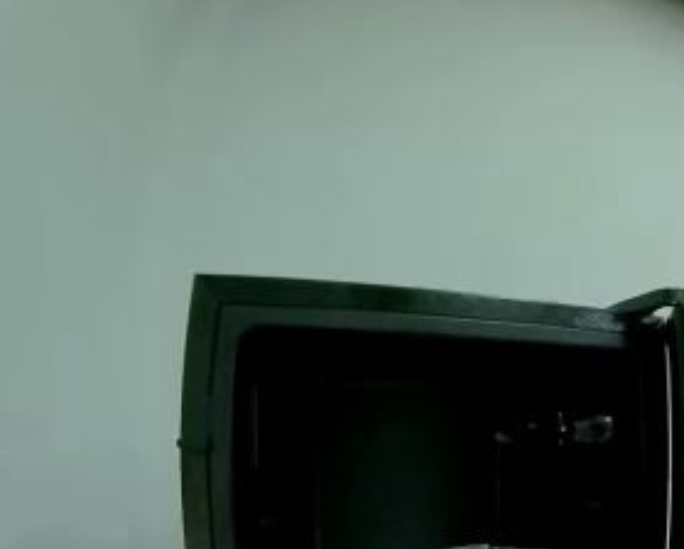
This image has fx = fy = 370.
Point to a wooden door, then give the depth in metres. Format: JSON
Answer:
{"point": null, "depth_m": null}
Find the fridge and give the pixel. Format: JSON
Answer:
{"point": [435, 435]}
